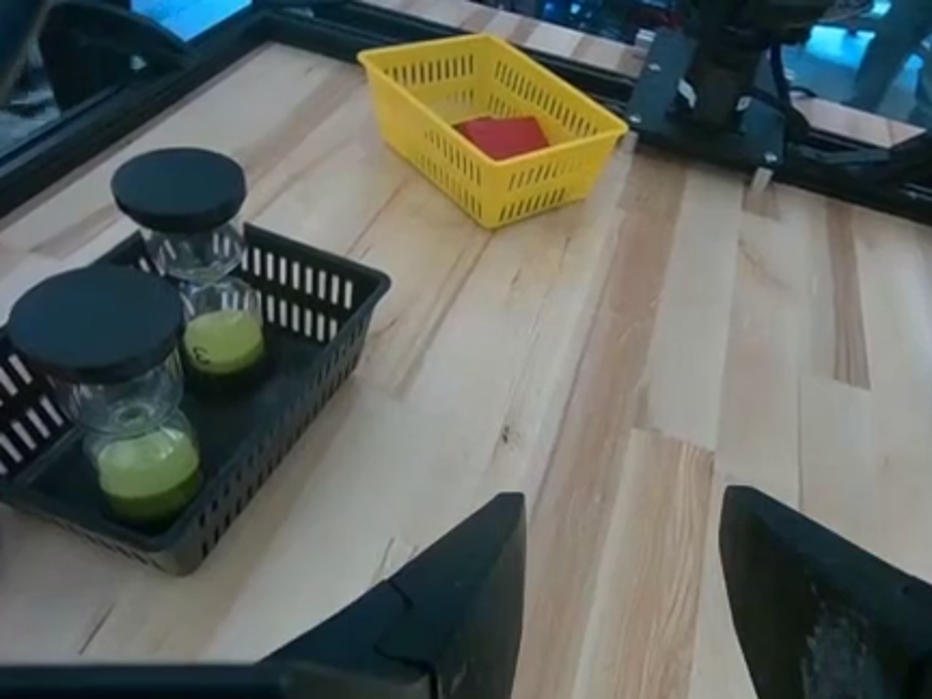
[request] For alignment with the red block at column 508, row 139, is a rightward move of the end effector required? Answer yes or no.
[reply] No
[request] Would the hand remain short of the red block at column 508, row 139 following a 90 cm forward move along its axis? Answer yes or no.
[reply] No
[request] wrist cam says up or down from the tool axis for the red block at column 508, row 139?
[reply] Up
